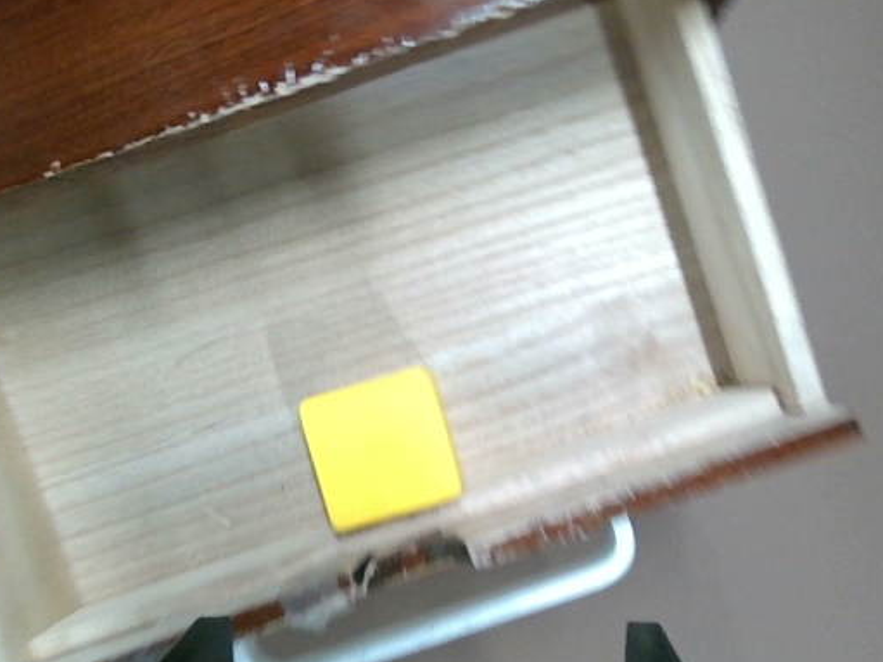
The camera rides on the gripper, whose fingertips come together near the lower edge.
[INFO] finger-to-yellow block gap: 9cm
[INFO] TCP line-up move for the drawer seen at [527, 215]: Right by 3cm, then up by 12cm
